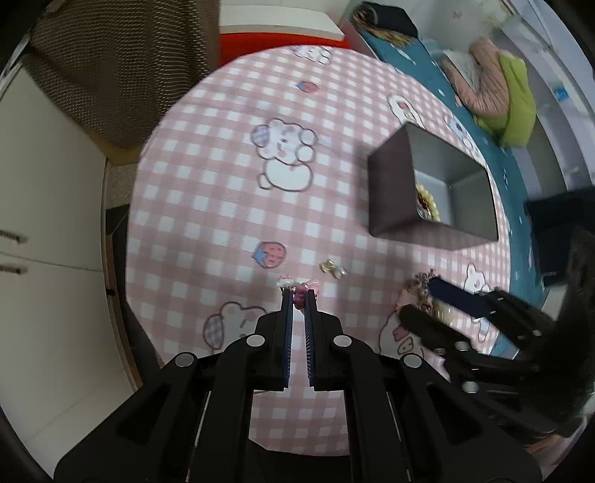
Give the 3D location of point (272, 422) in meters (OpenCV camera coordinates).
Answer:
(-0.023, 0.162, 0.153)

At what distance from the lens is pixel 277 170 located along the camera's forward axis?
19.7cm

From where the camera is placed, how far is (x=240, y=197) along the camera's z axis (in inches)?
7.23

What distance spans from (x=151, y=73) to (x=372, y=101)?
1.717ft

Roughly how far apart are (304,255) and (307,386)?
0.115m

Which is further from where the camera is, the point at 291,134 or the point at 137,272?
the point at 291,134

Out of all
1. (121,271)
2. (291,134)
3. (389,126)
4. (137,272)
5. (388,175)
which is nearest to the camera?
(137,272)

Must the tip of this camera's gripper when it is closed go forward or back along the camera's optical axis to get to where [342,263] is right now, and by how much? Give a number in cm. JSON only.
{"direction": "forward", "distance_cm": 6.6}

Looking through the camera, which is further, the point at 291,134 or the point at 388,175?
the point at 291,134

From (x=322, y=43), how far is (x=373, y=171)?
1.027 metres

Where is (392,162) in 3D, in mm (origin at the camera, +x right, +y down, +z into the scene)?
(83, -67, 181)

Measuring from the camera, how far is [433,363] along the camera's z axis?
204 millimetres

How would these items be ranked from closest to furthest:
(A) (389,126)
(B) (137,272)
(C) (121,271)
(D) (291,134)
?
(B) (137,272) < (D) (291,134) < (A) (389,126) < (C) (121,271)

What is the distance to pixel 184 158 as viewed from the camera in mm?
176

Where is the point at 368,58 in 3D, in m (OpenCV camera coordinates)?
(0.116, -0.296, 0.275)

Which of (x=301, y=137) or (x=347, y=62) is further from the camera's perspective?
(x=347, y=62)

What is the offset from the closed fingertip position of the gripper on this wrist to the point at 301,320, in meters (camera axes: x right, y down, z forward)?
(0.003, 0.031, 0.048)

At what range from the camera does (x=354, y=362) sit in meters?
0.065

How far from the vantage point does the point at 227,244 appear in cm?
17.4

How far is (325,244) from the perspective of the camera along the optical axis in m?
0.196

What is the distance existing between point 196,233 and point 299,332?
0.378ft

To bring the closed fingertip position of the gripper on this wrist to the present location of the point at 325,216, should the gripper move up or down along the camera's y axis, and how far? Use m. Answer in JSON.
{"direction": "up", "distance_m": 0.055}

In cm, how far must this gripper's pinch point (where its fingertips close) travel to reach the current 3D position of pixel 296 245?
6.5

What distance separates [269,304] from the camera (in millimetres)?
174

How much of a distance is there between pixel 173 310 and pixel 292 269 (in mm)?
102

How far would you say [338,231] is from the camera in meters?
0.201

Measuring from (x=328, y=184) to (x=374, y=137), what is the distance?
0.313ft
